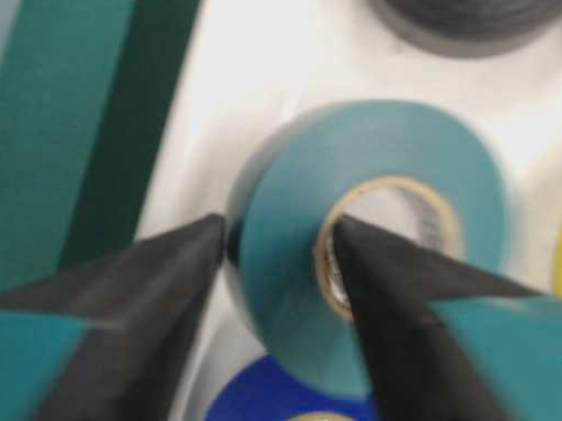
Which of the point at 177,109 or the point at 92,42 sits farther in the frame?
the point at 92,42

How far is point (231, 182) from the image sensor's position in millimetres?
202

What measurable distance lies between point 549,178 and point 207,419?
11.9cm

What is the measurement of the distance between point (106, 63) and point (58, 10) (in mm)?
24

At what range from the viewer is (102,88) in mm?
220

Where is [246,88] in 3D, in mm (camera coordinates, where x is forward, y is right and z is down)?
(195, -10, -34)

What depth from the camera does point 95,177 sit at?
219 mm

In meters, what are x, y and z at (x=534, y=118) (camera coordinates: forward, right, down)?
(0.208, 0.074, -0.027)

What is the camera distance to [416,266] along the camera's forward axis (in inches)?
4.65

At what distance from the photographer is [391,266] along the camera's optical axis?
4.61 inches

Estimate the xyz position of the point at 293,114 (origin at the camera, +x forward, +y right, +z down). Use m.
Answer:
(0.215, 0.004, -0.029)

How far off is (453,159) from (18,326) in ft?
0.287

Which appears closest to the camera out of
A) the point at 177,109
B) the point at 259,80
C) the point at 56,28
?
the point at 177,109

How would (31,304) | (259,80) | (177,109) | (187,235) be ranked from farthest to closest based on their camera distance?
(259,80) → (177,109) → (187,235) → (31,304)

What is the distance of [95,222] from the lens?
0.718 feet

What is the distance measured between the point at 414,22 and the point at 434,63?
19 millimetres

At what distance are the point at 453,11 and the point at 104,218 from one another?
120 mm

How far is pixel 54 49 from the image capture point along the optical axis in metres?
0.222

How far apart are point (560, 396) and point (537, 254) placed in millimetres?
124

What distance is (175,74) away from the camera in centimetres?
21.8

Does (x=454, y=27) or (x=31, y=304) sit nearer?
(x=31, y=304)

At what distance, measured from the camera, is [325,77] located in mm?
214

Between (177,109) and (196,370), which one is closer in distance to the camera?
(177,109)
